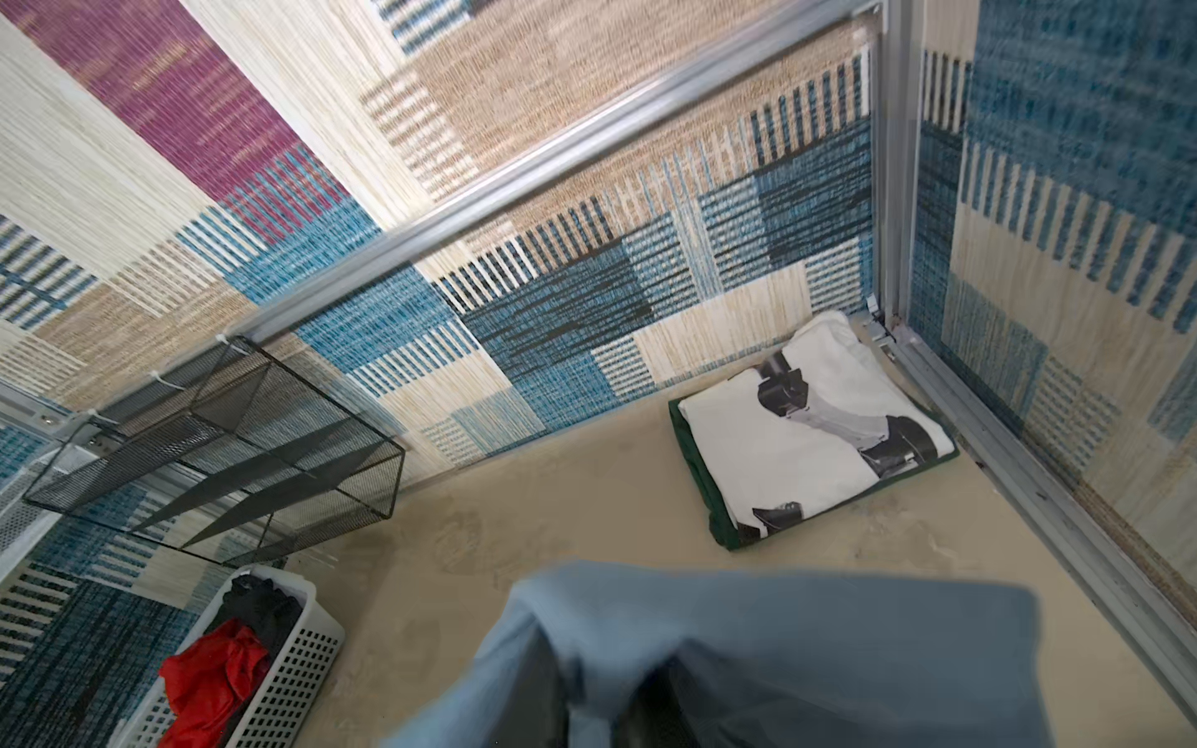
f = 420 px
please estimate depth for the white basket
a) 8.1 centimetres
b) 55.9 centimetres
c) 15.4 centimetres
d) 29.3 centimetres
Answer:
b) 55.9 centimetres
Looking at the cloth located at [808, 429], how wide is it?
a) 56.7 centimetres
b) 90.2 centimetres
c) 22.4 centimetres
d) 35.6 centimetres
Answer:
c) 22.4 centimetres
